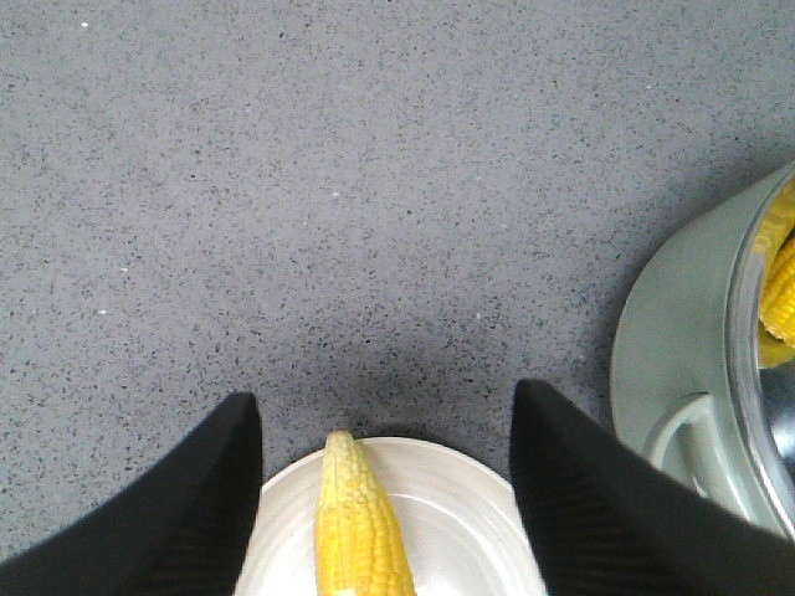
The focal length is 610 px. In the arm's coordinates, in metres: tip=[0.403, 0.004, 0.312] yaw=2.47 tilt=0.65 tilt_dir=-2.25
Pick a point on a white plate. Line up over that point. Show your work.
White plate: at (465, 539)
Going straight down, the gripper lands at: (368, 437)
Offset right in the picture ≈ 0.052 m
Offset up in the picture ≈ -0.052 m
Picture right, in the arm's axes = (cos(yaw), sin(yaw)) = (cos(2.47), sin(2.47)) = (-0.783, 0.622)
Picture up, in the arm's axes = (-sin(yaw), cos(yaw)) = (-0.622, -0.783)
Move = offset right * picture right + offset up * picture up = 0.052 * (-0.783, 0.622) + (-0.052) * (-0.622, -0.783) = (-0.008, 0.073) m
New position = tip + move = (0.403, 0.004) + (-0.008, 0.073) = (0.395, 0.077) m
Distance to move = sqrt((-0.008)^2 + 0.073^2) = 0.073 m
Lined up already (within 0.02 m)? 0.073 >= 0.02, so no
